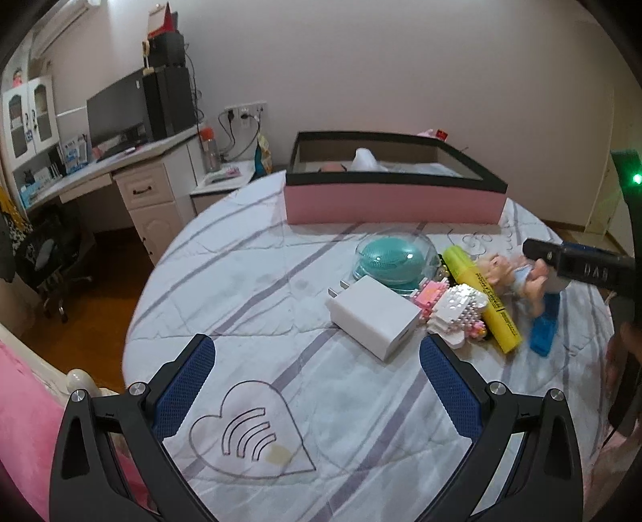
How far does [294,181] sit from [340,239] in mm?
74

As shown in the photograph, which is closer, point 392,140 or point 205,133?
point 392,140

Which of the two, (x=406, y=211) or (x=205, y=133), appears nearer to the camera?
(x=406, y=211)

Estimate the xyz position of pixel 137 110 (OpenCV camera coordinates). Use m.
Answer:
(-0.968, -0.839, 0.894)

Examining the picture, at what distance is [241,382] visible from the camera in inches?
5.17

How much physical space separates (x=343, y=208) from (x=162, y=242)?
1.114 metres

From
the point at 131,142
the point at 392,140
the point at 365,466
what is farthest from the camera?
the point at 131,142

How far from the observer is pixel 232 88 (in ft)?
3.413

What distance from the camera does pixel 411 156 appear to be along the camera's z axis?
16.45 inches

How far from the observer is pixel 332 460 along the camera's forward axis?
9.6 cm

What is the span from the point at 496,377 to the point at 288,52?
1.449 m

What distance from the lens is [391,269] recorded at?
7.08 inches

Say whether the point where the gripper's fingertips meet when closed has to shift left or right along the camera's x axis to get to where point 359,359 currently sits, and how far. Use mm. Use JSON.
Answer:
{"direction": "right", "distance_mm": 28}

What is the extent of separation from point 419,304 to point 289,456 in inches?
5.01

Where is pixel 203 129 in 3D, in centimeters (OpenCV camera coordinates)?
(-59.5, -71.8, 108.5)

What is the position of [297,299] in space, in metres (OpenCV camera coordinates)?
(-0.013, 0.026, 0.183)

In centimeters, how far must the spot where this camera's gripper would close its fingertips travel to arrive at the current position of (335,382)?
3.6

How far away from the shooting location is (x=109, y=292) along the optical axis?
3.778 feet

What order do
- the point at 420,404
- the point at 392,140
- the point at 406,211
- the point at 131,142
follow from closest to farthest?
the point at 420,404
the point at 406,211
the point at 392,140
the point at 131,142

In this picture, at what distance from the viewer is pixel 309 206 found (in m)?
0.255

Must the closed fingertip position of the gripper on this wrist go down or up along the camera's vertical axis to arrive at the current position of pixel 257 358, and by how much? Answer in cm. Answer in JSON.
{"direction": "down", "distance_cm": 2.4}

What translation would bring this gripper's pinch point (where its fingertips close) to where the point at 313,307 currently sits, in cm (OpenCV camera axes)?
(0.0, -0.3, 4.6)

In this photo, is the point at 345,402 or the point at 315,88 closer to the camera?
the point at 345,402

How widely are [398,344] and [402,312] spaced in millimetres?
20

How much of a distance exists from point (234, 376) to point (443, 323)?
13.4 cm

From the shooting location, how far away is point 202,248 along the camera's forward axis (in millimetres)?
235

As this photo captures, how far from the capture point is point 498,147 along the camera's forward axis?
3.996ft
